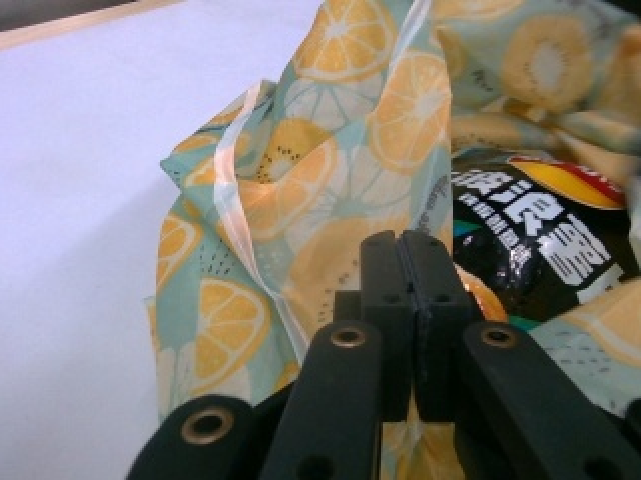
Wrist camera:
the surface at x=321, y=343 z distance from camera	70 millimeters.
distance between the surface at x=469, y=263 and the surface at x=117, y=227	191 millimeters.
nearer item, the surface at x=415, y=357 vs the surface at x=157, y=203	The surface at x=415, y=357.
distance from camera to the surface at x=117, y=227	247 millimeters.
